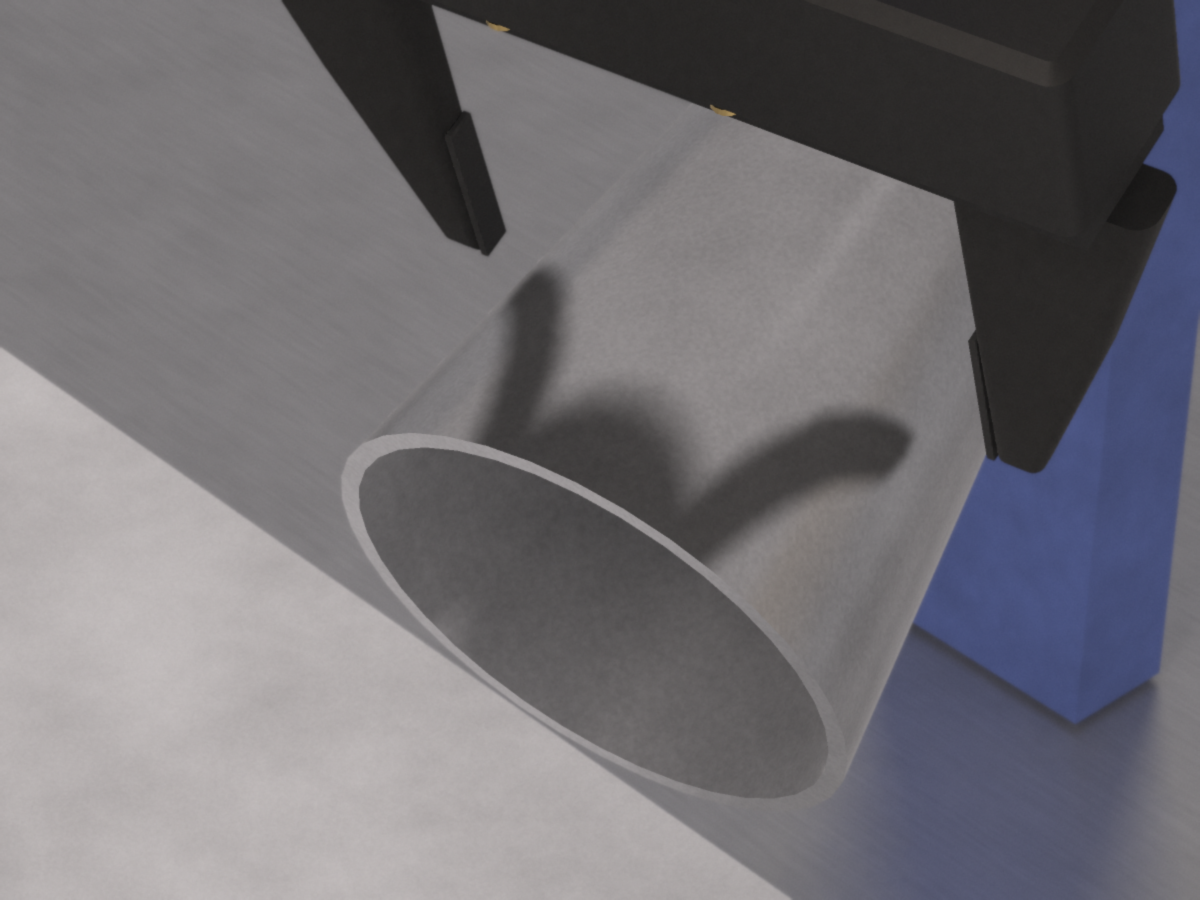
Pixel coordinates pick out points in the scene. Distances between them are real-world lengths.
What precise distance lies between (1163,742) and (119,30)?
98.0 centimetres

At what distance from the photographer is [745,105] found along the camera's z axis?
0.520m

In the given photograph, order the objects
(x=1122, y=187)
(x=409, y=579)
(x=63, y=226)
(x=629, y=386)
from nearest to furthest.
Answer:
(x=1122, y=187)
(x=629, y=386)
(x=409, y=579)
(x=63, y=226)

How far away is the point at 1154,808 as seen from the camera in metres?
2.166

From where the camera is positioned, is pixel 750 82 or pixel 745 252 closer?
pixel 750 82

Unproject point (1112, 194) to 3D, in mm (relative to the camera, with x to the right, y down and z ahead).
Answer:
(62, -31, 512)

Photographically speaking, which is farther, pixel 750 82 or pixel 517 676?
pixel 517 676

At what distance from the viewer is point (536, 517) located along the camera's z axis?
63.1cm

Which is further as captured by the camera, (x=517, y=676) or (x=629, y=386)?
(x=517, y=676)

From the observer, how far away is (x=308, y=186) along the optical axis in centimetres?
266.6

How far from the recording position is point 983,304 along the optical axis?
54.7cm

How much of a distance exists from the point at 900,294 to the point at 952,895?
5.077 ft

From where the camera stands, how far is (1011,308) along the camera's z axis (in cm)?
54.4

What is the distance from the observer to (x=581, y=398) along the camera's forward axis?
22.28 inches

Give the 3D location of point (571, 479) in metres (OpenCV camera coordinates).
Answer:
(-0.004, 0.004, 0.557)

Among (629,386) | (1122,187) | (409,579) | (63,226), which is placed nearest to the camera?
(1122,187)

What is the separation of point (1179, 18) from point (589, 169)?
747 millimetres

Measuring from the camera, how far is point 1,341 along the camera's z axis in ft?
8.248

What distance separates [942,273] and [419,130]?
0.252 feet

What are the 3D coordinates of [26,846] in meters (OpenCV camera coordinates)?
(-0.132, 0.091, 0.967)

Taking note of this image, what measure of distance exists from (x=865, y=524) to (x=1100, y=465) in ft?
5.128

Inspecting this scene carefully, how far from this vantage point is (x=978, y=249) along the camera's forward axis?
536 millimetres

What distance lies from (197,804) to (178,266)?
1.626 meters
